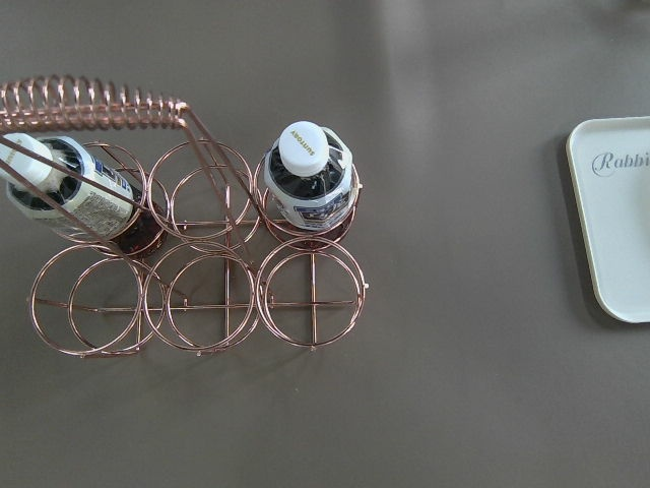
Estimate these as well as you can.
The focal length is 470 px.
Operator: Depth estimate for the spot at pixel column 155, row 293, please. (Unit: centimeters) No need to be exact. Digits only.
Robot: 48
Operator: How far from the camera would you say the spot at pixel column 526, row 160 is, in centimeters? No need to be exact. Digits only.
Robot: 52
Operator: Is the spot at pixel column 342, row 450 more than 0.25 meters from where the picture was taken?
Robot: yes
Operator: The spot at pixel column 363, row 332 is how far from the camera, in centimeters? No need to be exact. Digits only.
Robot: 47
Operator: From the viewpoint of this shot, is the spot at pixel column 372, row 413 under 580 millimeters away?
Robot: yes
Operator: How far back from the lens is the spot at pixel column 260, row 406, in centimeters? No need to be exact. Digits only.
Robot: 46
